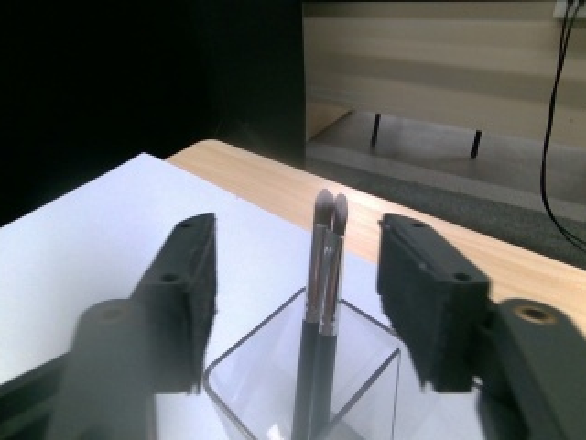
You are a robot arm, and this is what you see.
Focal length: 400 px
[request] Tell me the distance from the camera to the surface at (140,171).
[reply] approximately 48 cm
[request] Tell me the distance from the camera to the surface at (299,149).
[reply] approximately 144 cm
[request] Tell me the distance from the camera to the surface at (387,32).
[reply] approximately 133 cm
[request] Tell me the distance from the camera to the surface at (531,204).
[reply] approximately 140 cm
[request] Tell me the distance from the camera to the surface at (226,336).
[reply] approximately 27 cm
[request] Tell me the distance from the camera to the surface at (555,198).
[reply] approximately 140 cm
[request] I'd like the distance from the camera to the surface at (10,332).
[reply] approximately 29 cm
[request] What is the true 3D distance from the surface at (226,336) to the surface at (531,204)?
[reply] approximately 142 cm
